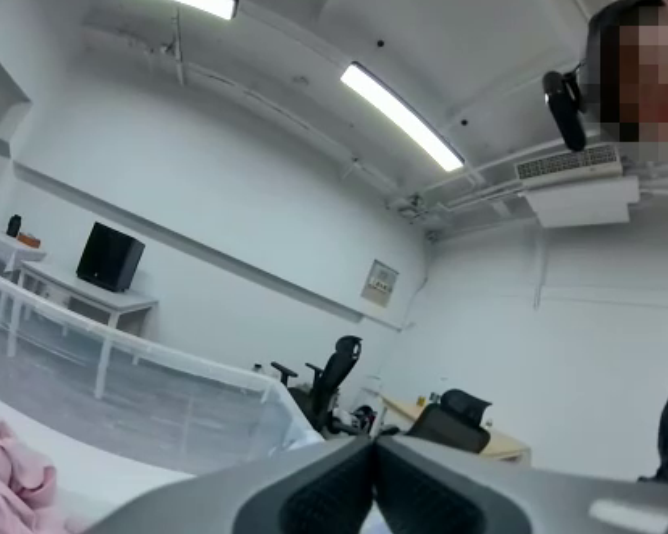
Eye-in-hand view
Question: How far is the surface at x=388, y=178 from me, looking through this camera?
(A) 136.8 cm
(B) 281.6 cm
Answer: (B) 281.6 cm

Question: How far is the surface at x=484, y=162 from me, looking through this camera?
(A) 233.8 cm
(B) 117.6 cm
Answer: (A) 233.8 cm

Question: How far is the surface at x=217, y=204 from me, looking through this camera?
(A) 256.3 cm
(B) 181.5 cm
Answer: (A) 256.3 cm

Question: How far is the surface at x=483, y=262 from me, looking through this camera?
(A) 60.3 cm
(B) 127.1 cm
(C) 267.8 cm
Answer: (C) 267.8 cm

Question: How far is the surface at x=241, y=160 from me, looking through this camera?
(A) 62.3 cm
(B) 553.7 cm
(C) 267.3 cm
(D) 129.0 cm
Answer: (C) 267.3 cm

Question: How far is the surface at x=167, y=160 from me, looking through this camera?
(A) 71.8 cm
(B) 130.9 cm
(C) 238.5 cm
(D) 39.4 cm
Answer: (C) 238.5 cm

